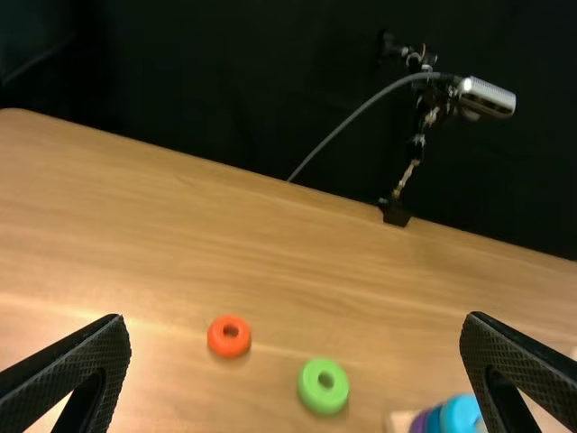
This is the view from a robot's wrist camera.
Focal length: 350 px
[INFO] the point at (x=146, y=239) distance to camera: 44.1cm
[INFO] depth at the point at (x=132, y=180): 52.4cm
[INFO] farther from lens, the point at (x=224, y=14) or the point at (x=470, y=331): the point at (x=224, y=14)
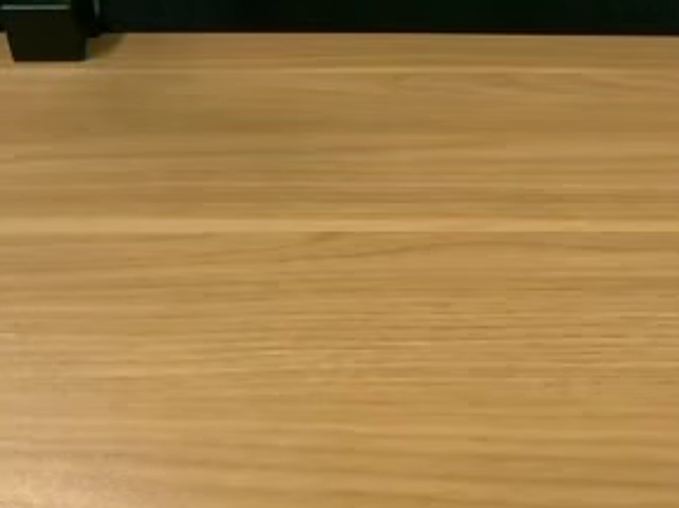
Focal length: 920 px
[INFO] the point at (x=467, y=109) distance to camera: 51.3cm
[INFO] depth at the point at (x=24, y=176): 47.0cm
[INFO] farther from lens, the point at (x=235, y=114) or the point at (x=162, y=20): the point at (x=162, y=20)
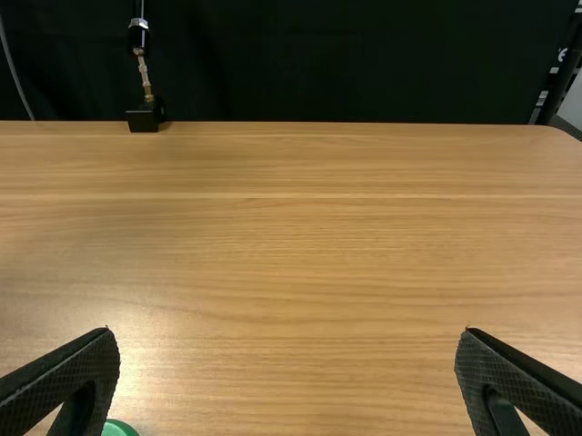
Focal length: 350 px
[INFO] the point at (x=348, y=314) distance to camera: 28.0cm
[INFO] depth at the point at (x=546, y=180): 45.4cm
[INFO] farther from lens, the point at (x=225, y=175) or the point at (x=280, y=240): the point at (x=225, y=175)
